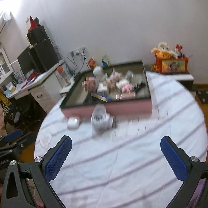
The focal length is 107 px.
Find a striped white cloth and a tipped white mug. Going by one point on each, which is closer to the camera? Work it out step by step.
Striped white cloth: pixel (126, 152), depth ≈ 21.7 cm
Tipped white mug: pixel (100, 120), depth ≈ 26.6 cm
Depths: 21.7 < 26.6
Closer to the camera: striped white cloth
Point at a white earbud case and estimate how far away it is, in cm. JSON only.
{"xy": [73, 122], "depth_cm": 30.2}
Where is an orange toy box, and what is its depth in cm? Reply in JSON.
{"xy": [172, 63], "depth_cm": 86.4}
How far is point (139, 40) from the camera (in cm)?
96.9
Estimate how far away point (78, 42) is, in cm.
105.9
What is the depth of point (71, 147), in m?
0.104
